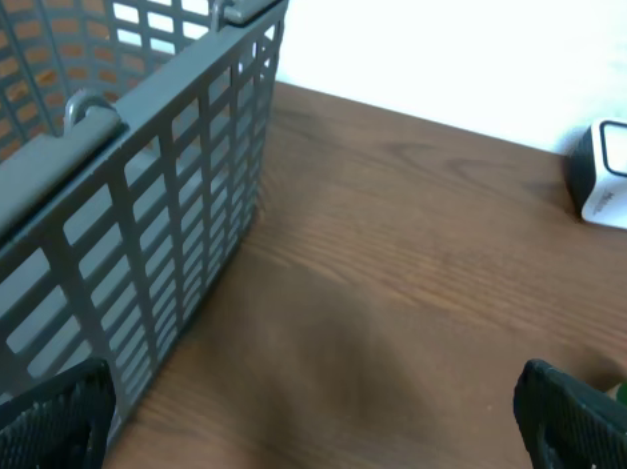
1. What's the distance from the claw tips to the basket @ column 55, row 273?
4.3 inches
